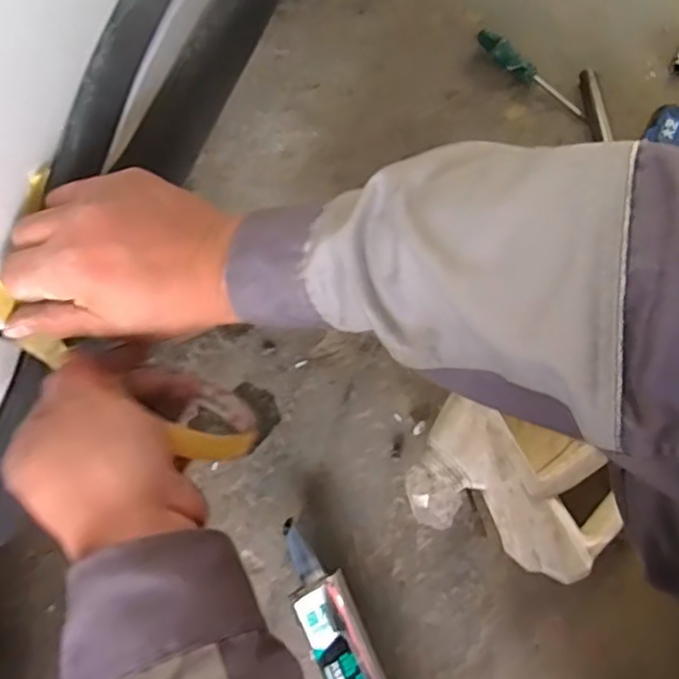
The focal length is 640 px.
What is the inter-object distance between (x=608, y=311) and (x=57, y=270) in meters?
0.26

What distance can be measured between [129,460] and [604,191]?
0.797 feet

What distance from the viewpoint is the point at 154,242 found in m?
0.34

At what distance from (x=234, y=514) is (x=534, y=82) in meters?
0.64

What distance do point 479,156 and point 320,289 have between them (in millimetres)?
103

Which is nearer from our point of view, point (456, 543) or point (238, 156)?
point (456, 543)

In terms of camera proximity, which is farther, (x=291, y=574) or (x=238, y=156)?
(x=238, y=156)

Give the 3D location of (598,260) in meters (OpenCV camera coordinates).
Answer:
(0.103, -0.032, 0.240)

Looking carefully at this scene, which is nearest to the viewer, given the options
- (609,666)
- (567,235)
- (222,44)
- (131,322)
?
(567,235)

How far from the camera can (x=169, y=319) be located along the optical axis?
0.36m

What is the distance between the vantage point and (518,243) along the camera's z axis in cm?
25.9

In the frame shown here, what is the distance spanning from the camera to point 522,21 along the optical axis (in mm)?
851

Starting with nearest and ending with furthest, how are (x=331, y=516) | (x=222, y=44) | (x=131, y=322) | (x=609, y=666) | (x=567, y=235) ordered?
(x=567, y=235) → (x=131, y=322) → (x=222, y=44) → (x=609, y=666) → (x=331, y=516)

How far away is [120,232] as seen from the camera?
13.26 inches

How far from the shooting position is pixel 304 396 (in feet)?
2.36

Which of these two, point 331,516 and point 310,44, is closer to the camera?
point 331,516

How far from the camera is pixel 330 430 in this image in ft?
2.32

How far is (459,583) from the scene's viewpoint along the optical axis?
2.070ft

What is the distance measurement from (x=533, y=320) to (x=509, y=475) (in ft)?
1.16

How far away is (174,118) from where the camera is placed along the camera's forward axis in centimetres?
45.6

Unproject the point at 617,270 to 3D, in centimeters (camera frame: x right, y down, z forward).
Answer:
(11.1, -2.7, 23.8)

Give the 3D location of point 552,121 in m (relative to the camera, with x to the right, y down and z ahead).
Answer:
(0.273, -0.282, 0.762)

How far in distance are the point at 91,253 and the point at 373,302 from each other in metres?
0.14
